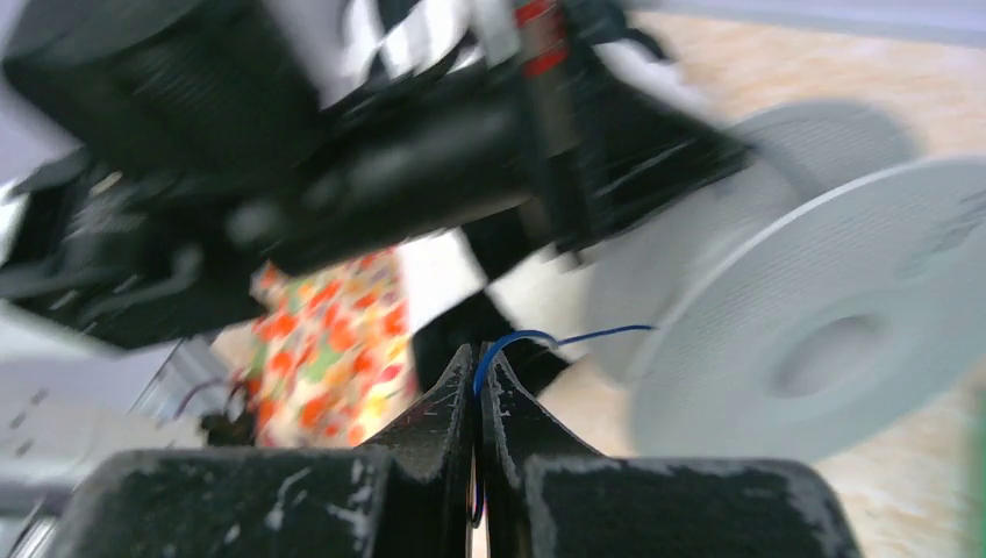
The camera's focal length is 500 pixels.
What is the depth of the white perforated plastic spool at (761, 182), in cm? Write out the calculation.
Actual size ≈ 15.4 cm
Edge pixels: (586, 296), (876, 108)
Apparent size = sqrt((876 - 586)^2 + (296 - 108)^2) = 346 px
Depth = focal length * actual size / apparent size = 500 * 15.4 / 346 = 22.3 cm
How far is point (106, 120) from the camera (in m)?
0.129
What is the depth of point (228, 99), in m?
0.132
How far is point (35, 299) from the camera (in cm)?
17.1
